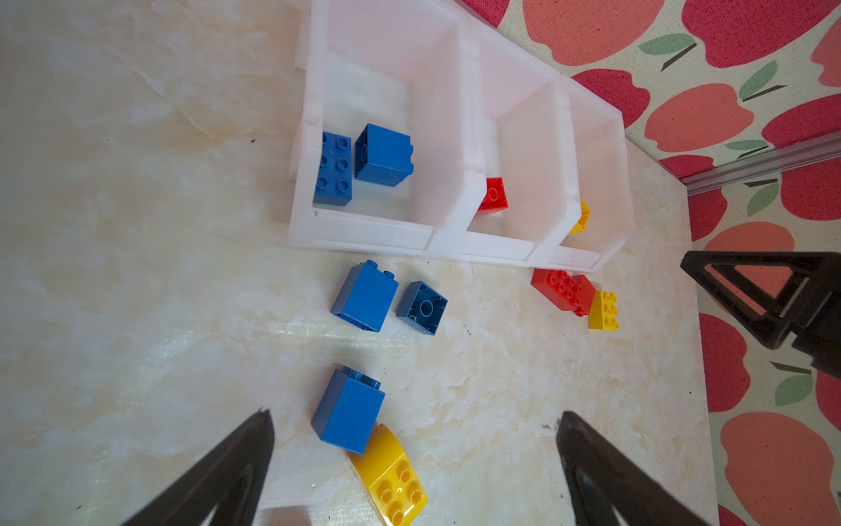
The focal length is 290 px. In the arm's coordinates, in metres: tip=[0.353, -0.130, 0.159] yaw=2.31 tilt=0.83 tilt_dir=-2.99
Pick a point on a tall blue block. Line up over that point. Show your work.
Tall blue block: pixel (334, 183)
Where the gripper would land: (315, 365)
Gap right in the image: about 0.002 m
Gap up in the image: about 0.125 m
Image right, in the arm's axes = (cos(yaw), sin(yaw)) = (cos(2.31), sin(2.31)) = (-0.674, 0.739)
Image up, in the arm's axes = (-sin(yaw), cos(yaw)) = (-0.739, -0.674)
Move = gap right * image right + gap up * image up = 0.002 * (-0.674, 0.739) + 0.125 * (-0.739, -0.674) = (-0.094, -0.083) m
Target = tip + move = (0.353, -0.130) + (-0.094, -0.083) = (0.259, -0.213) m
Length of the move = sqrt((-0.094)^2 + (-0.083)^2) = 0.125 m
Lined up to begin with (within 0.02 m)? 0.125 >= 0.02, so no
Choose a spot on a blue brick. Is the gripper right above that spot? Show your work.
Blue brick: pixel (369, 289)
Where the gripper would land: (315, 365)
Gap right in the image: about 0.029 m
Gap up in the image: about 0.051 m
Image right, in the arm's axes = (cos(yaw), sin(yaw)) = (cos(2.31), sin(2.31)) = (-0.674, 0.739)
Image up, in the arm's axes = (-sin(yaw), cos(yaw)) = (-0.739, -0.674)
Move = gap right * image right + gap up * image up = 0.029 * (-0.674, 0.739) + 0.051 * (-0.739, -0.674) = (-0.057, -0.013) m
Target = tip + move = (0.353, -0.130) + (-0.057, -0.013) = (0.296, -0.143) m
Length of the move = sqrt((-0.057)^2 + (-0.013)^2) = 0.058 m
Lined up (within 0.02 m)? 0.058 >= 0.02, so no
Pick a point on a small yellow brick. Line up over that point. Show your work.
Small yellow brick: pixel (602, 311)
Where the gripper would land: (315, 365)
Gap right in the image: about 0.349 m
Gap up in the image: about 0.039 m
Image right, in the arm's axes = (cos(yaw), sin(yaw)) = (cos(2.31), sin(2.31)) = (-0.674, 0.739)
Image up, in the arm's axes = (-sin(yaw), cos(yaw)) = (-0.739, -0.674)
Move = gap right * image right + gap up * image up = 0.349 * (-0.674, 0.739) + 0.039 * (-0.739, -0.674) = (-0.264, 0.232) m
Target = tip + move = (0.353, -0.130) + (-0.264, 0.232) = (0.089, 0.102) m
Length of the move = sqrt((-0.264)^2 + 0.232^2) = 0.351 m
Lined up to begin with (within 0.02 m)? 0.351 >= 0.02, so no
